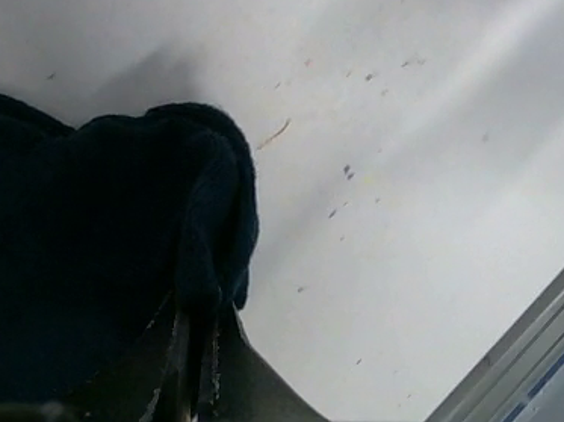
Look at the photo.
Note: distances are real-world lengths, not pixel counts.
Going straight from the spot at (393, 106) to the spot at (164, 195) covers 10.0 cm.
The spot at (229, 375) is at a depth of 9.0 cm.
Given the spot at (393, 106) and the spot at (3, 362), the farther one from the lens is the spot at (393, 106).
